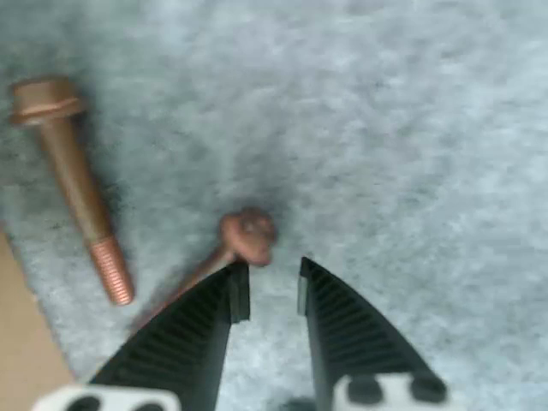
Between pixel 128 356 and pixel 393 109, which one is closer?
pixel 128 356

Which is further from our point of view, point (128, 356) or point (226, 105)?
point (226, 105)

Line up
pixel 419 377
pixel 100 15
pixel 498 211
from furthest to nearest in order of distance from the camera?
pixel 498 211, pixel 100 15, pixel 419 377

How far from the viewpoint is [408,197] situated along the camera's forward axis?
0.409 ft

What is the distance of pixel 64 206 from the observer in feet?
0.406

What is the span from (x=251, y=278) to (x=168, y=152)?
0.052 meters

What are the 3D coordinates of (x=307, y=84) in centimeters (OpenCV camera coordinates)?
(1.0, -3.4, 10.9)

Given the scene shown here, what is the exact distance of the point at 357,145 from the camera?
11.7 centimetres

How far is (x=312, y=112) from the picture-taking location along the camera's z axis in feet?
0.370

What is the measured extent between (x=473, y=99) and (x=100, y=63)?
4.17 inches

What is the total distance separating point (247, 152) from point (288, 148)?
0.040 feet

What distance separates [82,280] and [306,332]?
0.083m

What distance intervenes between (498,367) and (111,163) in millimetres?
165

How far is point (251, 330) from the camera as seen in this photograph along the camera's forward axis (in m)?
0.146

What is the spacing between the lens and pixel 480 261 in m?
0.135

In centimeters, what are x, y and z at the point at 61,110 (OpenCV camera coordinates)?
(-5.3, -2.4, 9.7)

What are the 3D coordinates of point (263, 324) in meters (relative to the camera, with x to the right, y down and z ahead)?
(-0.004, 0.045, 0.145)

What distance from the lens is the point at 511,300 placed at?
14.3cm

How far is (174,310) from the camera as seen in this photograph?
0.319ft

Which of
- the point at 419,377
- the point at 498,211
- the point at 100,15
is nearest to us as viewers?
the point at 419,377

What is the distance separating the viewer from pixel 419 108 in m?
0.113

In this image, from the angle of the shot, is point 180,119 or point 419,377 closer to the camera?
point 419,377

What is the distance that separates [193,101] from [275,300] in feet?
0.244
